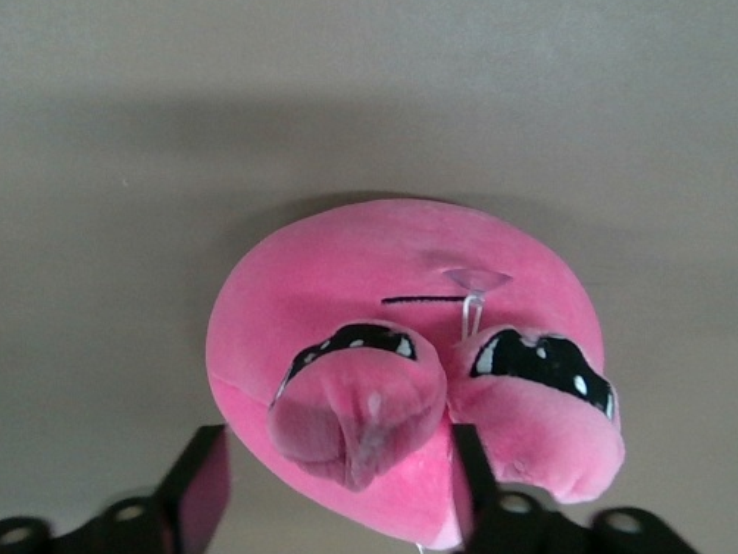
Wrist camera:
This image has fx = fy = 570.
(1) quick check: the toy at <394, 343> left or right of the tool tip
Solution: right
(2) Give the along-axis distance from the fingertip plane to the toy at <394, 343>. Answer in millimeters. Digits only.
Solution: 12
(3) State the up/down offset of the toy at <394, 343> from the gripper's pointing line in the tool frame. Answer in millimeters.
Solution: up by 28
